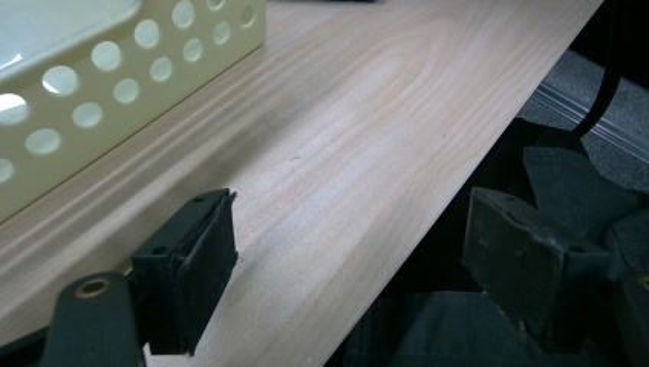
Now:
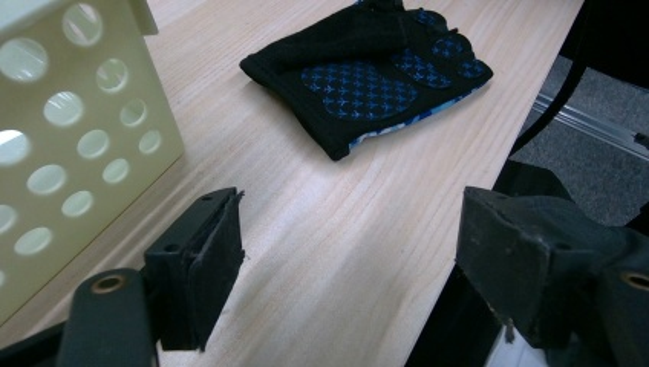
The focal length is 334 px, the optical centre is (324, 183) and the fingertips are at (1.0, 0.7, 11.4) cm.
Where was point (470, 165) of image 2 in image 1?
[510, 81]
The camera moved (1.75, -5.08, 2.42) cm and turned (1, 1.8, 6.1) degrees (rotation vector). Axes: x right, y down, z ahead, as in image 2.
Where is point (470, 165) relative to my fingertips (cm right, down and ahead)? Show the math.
Same point in image 1: (510, 81)
Lens distortion: small
With the camera's turn undone = (510, 81) rotated by (-1, -1.8, -6.1) degrees = (484, 71)
Parallax in y = 71 − 165 = -94 px
Pixels from centre = 71 − 183 = -112 px
Depth = (focal length × move down − pixels from centre × move ahead) ÷ parallax = (334 × (-5.08) − (-112) × 2.42) ÷ (-94) = (-1696.72 − (-271.04)) ÷ (-94) = -1425.68 ÷ (-94) = 15.2 cm
Right of the camera = (x − centre x) × depth ÷ focal length = (470 − 324) × 15.2 ÷ 334 = 6.6 cm
Down from the camera = (y − centre y) × depth ÷ focal length = (165 − 183) × 15.2 ÷ 334 = -0.8 cm
From the fingertips = (right, down, depth) − fingertips = (6.6, -0.8, 15.2) − (1.0, 0.7, 11.4) = (5.6, -1.5, 3.8) cm
Between the fingers? no
